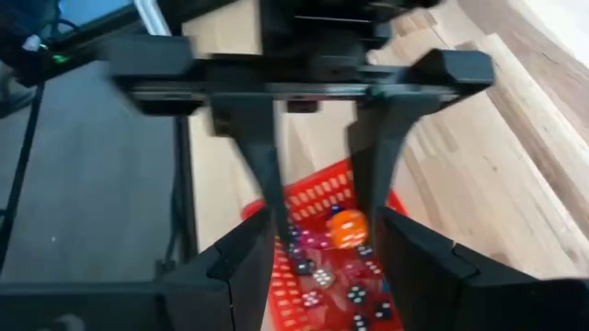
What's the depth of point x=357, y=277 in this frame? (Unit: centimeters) 24.2 cm.
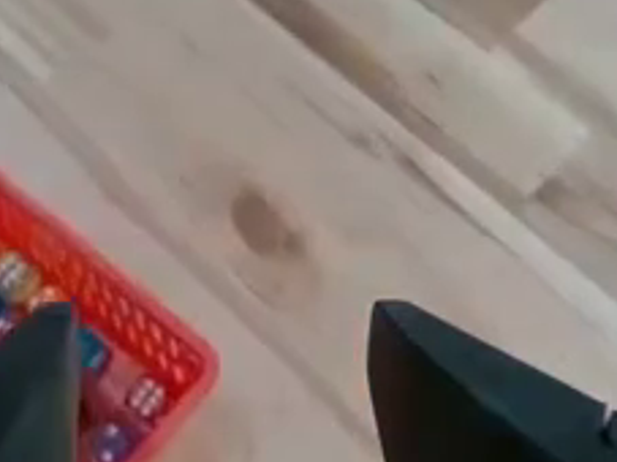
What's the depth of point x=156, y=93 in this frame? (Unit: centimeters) 35.2 cm.
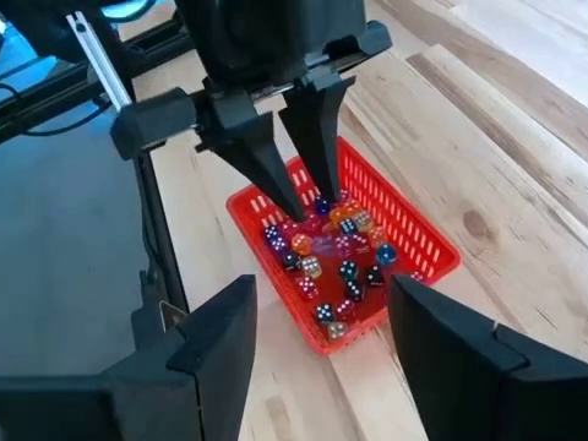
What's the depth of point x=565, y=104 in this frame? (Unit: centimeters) 37.1 cm.
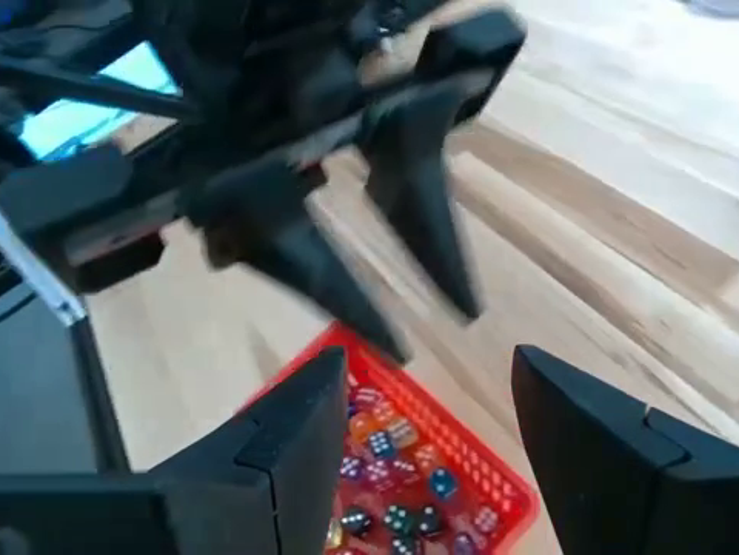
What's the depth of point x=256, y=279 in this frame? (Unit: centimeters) 43.7 cm.
